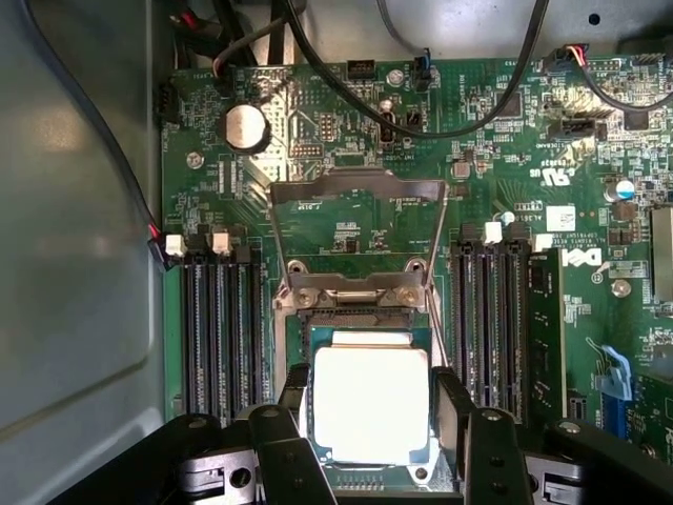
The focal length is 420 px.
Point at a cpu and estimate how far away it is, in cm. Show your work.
Pixel: (371, 398)
Edge pixels: (369, 464), (373, 332)
Size in pixels = sqrt((373 - 369)^2 + (464 - 332)^2) = 132 px
Real size: about 4.4 cm
Distance from the camera = focal length * real size / size in pixels = 420 * 4.4 / 132 = 14.0 cm
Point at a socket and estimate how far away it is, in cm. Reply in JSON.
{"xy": [363, 315], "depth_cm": 18.5}
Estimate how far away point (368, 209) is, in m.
0.192
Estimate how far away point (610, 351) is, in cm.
17.2
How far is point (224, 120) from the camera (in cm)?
18.9
